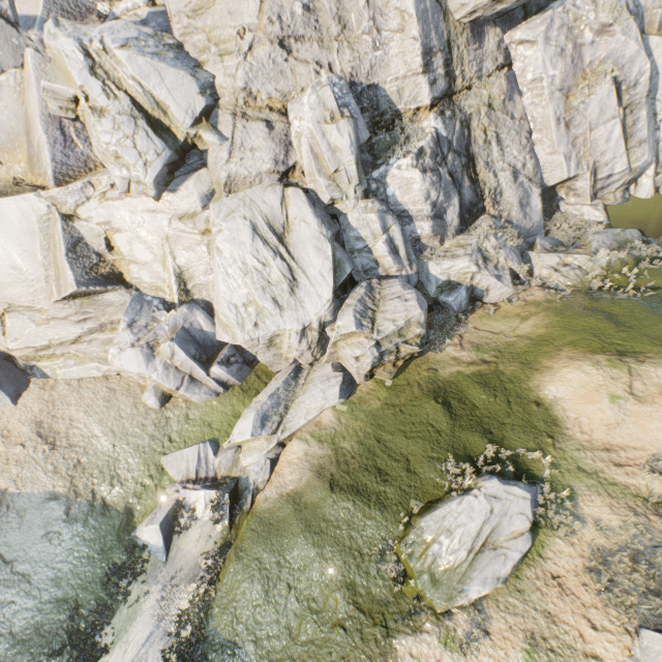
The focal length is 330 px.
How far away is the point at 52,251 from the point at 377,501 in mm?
14786

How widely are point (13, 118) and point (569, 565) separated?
22.7 metres

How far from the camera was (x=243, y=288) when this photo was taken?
1207 cm

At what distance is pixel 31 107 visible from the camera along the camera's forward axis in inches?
485

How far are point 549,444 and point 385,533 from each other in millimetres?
5356

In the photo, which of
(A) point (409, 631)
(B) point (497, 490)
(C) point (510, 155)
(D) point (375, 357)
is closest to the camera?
(A) point (409, 631)

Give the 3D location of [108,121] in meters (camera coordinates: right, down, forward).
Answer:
(-7.77, -7.30, 11.53)

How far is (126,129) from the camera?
38.3 ft

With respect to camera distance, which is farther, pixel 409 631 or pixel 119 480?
pixel 119 480

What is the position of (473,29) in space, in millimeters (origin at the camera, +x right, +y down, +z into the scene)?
(5515, -11693, 12836)

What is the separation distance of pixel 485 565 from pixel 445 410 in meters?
4.13

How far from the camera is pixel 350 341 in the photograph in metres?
11.4

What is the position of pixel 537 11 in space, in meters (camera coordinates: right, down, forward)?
(8.22, -12.71, 13.18)

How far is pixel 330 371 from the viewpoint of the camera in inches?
497

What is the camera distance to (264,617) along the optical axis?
348 inches

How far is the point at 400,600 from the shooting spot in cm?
818

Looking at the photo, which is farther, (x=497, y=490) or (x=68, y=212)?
(x=68, y=212)

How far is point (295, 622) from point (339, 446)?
4611mm

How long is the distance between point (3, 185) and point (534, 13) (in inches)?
856

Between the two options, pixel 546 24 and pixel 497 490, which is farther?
pixel 546 24

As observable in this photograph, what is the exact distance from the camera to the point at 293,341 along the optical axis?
12266mm

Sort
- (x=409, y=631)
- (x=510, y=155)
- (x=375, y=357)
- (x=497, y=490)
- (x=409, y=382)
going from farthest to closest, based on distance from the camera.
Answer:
(x=510, y=155) > (x=409, y=382) > (x=375, y=357) > (x=497, y=490) > (x=409, y=631)

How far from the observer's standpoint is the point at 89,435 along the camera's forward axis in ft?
41.3
